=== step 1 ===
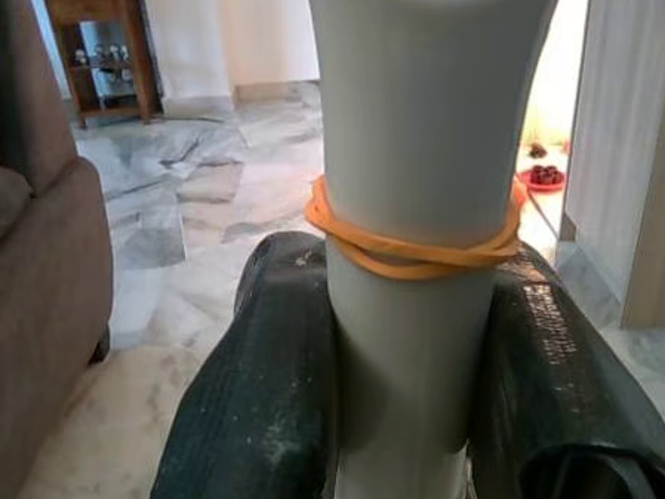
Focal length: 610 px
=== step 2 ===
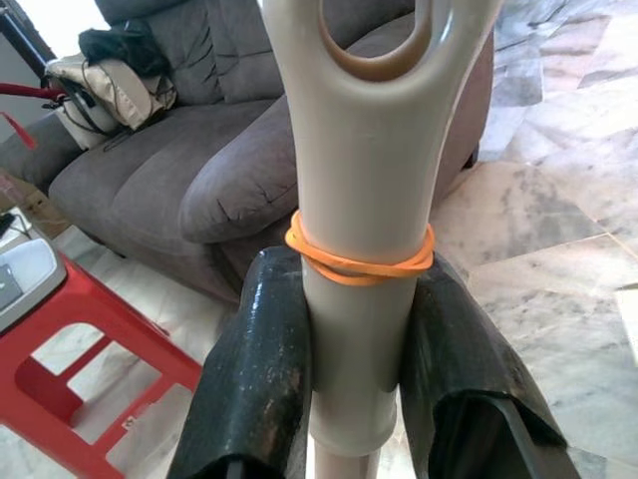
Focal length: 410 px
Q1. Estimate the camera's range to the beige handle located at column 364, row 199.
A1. 5.9 cm

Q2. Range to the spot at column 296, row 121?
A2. 6.0 cm

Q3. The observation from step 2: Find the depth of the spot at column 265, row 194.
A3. 60.5 cm

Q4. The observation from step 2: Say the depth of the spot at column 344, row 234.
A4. 6.1 cm

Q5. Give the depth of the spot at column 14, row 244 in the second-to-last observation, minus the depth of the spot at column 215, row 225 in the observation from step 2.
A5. 32.2 cm

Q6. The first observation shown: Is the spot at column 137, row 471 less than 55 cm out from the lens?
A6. no

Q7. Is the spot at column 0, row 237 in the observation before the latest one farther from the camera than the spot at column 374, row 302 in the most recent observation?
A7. yes

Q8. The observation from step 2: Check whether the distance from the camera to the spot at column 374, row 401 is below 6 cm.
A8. no

